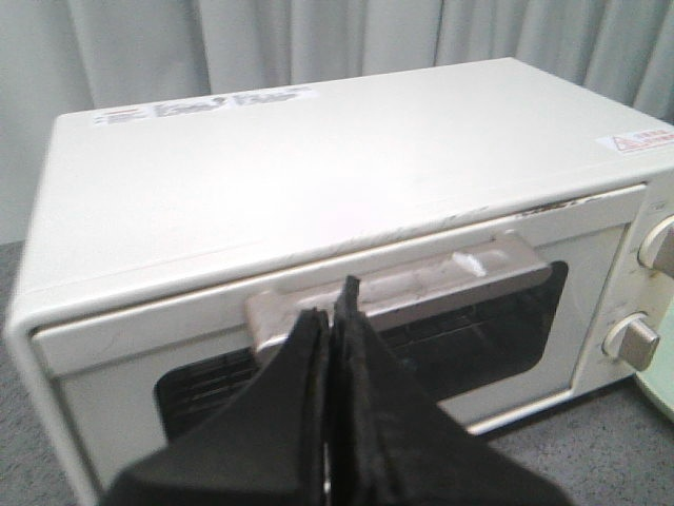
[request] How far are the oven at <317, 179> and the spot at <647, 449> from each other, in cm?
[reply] 29.7
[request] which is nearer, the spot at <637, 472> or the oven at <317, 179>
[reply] oven at <317, 179>
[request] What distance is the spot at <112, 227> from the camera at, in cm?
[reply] 22.8
